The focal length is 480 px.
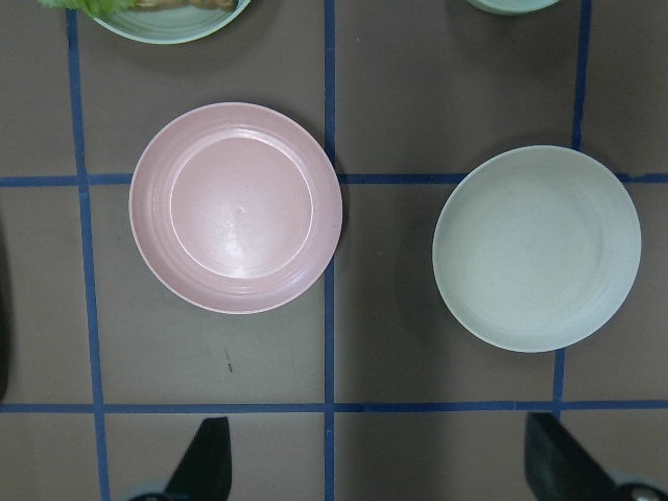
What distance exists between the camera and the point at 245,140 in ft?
1.533

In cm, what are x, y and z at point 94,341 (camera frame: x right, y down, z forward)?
(-24.9, 9.2, 49.8)

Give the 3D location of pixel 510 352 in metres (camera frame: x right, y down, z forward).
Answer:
(0.181, 0.104, 0.505)

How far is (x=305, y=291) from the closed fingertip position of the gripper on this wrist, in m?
0.337

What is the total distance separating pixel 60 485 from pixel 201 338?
23.0 centimetres

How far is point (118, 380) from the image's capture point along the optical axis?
50.4 centimetres

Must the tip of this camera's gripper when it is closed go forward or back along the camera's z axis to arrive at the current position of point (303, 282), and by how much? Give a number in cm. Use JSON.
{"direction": "forward", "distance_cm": 31.7}

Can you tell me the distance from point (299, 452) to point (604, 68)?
0.495 meters

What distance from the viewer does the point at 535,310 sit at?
19.29 inches

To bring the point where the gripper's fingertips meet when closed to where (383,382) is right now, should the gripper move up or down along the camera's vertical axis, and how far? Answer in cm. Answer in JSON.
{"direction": "down", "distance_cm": 7.9}

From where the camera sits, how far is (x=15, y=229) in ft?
1.574

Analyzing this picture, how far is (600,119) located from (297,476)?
18.89 inches

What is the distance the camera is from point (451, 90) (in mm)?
466

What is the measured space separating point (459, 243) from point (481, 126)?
0.116 meters

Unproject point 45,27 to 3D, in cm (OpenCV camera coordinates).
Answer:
(-27.4, -21.1, 45.2)

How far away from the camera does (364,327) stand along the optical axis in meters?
0.500

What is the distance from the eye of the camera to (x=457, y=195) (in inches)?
17.95

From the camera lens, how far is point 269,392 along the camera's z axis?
0.509 metres

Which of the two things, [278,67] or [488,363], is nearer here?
[278,67]

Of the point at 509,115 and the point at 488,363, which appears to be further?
the point at 488,363

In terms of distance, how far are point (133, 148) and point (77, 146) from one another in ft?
0.175

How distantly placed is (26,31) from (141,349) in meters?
0.324

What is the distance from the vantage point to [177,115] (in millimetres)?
467

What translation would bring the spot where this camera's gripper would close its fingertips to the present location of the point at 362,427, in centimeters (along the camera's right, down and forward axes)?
(1.5, 12.9, 35.5)

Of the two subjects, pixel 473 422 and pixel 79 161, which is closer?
pixel 79 161
